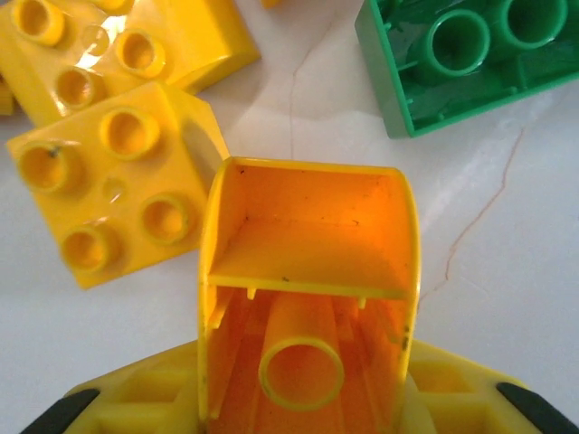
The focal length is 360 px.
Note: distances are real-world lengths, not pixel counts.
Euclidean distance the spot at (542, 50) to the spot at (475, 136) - 2.4 centimeters
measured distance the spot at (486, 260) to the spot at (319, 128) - 6.2 centimeters
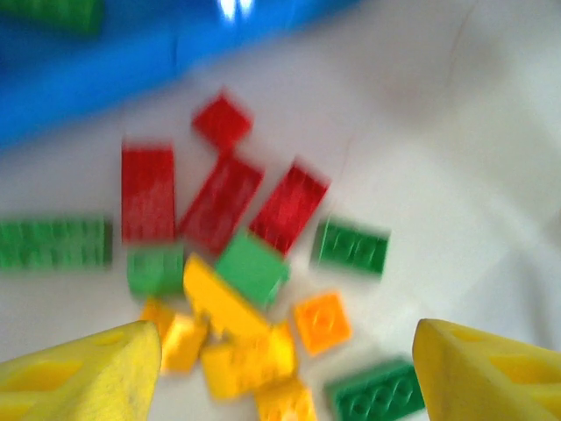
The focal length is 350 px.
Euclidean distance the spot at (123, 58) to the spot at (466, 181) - 27.0 centimeters
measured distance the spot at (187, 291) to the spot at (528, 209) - 29.2 centimeters
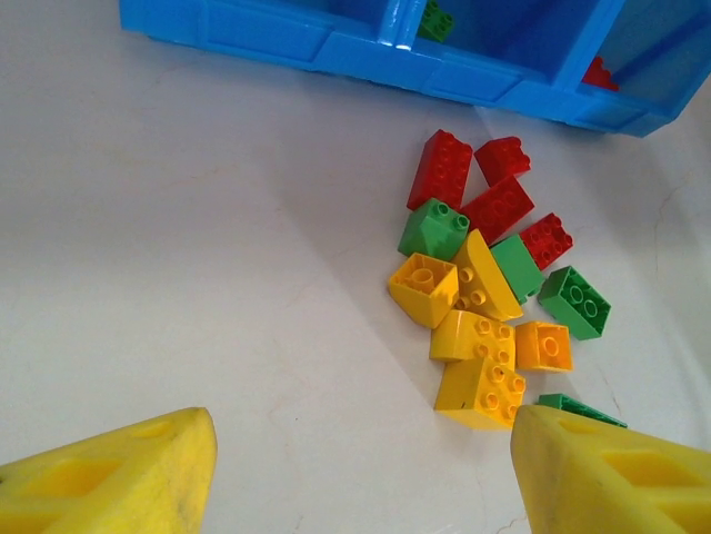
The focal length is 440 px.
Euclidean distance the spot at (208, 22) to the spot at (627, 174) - 41.4 centimeters
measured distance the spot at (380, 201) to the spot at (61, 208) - 18.5 centimeters
